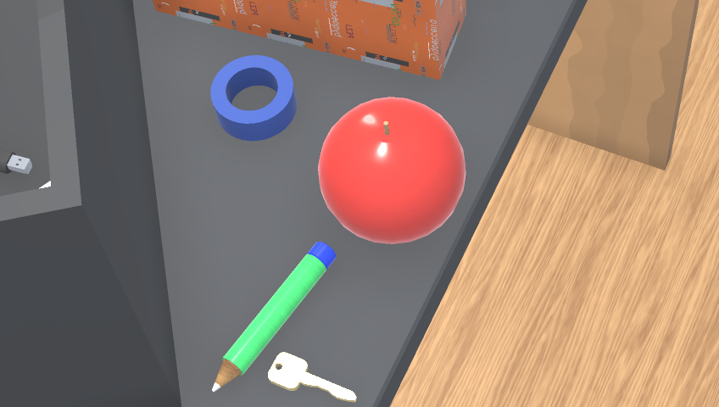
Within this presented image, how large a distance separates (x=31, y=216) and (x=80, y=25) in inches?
5.11

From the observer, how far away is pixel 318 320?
2.677ft

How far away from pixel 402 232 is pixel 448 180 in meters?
0.04

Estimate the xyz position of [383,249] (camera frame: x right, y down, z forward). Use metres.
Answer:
(0.014, 0.027, 0.836)

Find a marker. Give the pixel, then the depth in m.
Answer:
(275, 313), 0.805 m

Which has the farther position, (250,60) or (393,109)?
(250,60)

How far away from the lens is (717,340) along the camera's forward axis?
154.0 centimetres

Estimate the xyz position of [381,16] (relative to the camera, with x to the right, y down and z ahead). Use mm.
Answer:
(13, -110, 856)

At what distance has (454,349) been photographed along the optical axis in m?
1.56

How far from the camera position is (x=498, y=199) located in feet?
5.42

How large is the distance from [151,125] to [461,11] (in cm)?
20.4

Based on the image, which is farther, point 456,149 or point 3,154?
point 3,154

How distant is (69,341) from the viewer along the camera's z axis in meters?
0.71

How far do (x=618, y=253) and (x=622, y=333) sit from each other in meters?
0.10

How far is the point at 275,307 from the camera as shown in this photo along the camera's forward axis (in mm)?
806

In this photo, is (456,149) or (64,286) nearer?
(64,286)

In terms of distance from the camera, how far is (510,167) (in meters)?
1.67

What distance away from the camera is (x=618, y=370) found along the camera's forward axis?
5.025 feet
